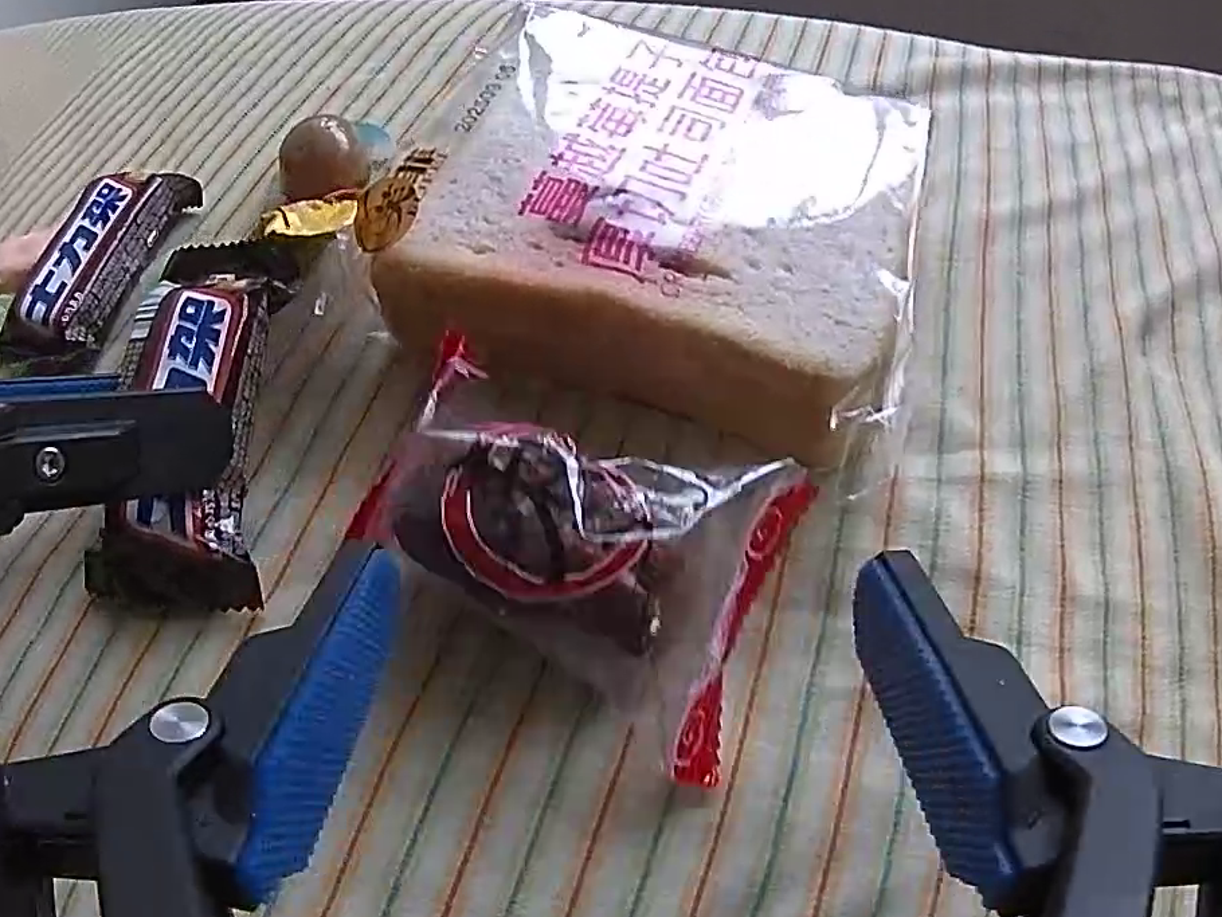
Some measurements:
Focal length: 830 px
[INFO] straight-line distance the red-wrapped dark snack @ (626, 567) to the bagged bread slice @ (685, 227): 6 centimeters.
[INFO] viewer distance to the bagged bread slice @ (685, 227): 15 centimeters.
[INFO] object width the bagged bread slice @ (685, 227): 9 centimeters.
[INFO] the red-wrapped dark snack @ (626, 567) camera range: 12 centimeters.
